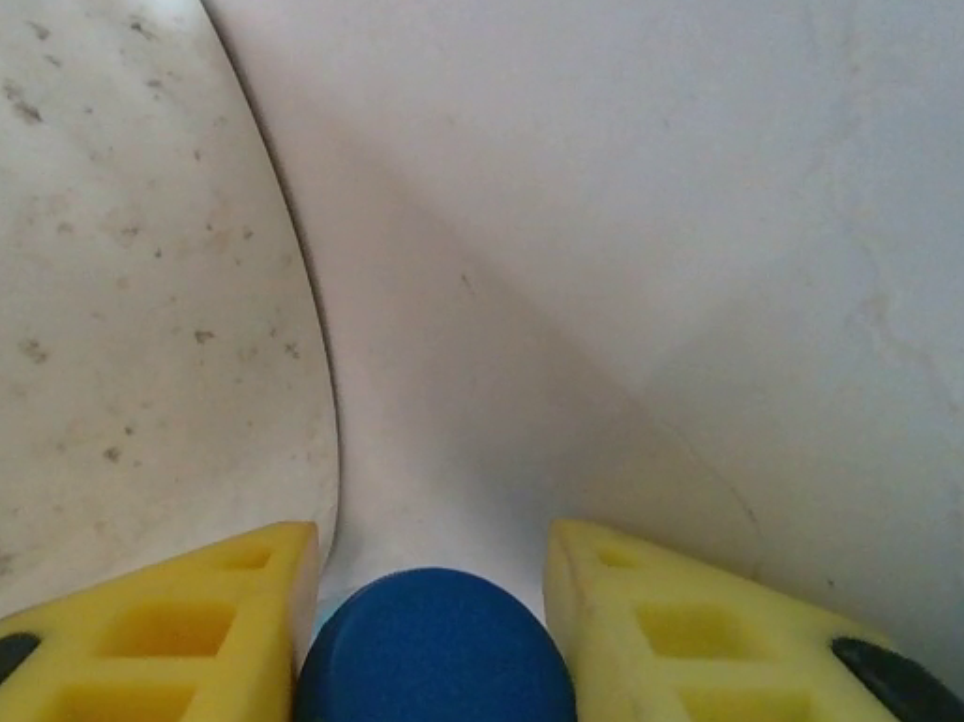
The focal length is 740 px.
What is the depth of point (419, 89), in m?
0.083
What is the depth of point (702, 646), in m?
0.072
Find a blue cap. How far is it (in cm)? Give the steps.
Pixel: (430, 659)
Opposite edges: (308, 656), (559, 656)
Apparent size = 559 - 308 = 251 px
Physical size ~ 2.5 cm
Depth = focal length * physical size / apparent size = 740 * 2.5 / 251 = 7.4 cm
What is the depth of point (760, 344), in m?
0.065
